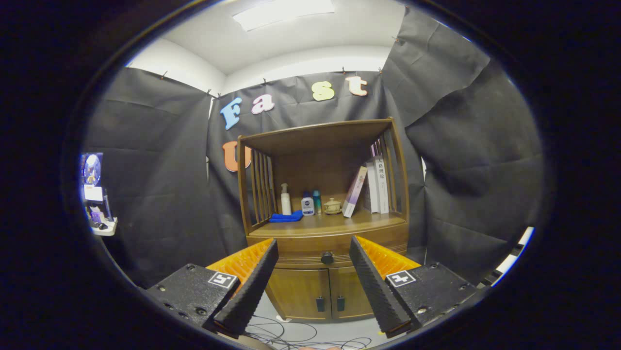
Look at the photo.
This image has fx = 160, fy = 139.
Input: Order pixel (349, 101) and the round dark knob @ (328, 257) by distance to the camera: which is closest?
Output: round dark knob @ (328, 257)
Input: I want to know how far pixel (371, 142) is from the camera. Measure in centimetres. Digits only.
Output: 71.7
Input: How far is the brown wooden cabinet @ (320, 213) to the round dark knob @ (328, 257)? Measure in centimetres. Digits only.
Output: 37.2
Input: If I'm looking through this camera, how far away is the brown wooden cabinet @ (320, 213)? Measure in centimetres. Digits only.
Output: 77.0
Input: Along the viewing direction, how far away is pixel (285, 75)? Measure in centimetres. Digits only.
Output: 153.8
